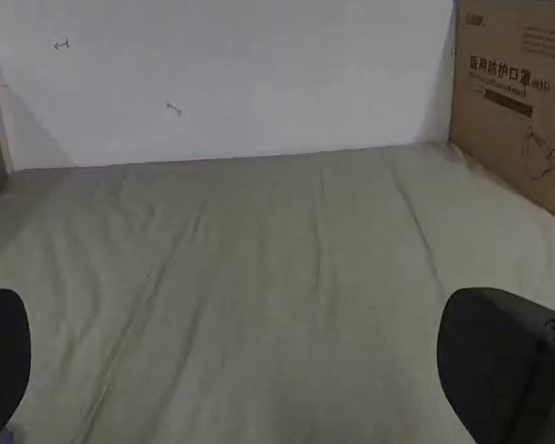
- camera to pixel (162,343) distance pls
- 55.0 cm
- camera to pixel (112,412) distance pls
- 43.9 cm
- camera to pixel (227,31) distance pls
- 100.4 cm
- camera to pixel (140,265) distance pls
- 70.7 cm
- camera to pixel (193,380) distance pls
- 49.8 cm
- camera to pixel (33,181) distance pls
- 102.2 cm
